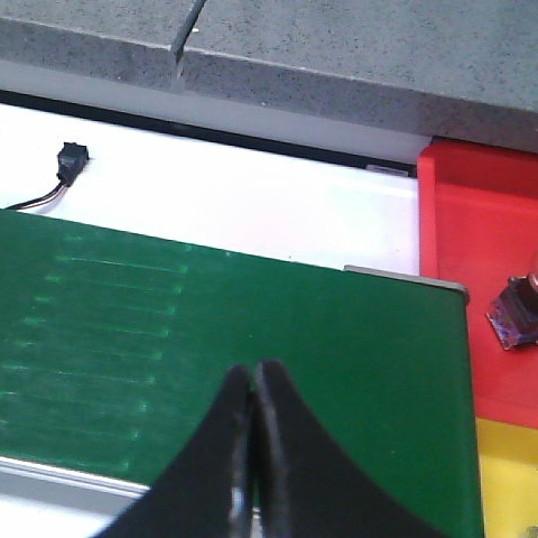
Is the green conveyor belt at pixel (59, 342) rightward of where the gripper currently is? Write 1 for yes and 0 for no. 0
how far do I still have to push forward to be even with the green conveyor belt at pixel (59, 342)
Use cm. 17.1
What lateral correction lines the TCP up with the red tray at pixel (493, 204)? Use cm. Positive means right. +21.3
80 cm forward along the gripper axis — would that still leave it short of the red tray at pixel (493, 204)? Write 1 for yes and 0 for no. 0
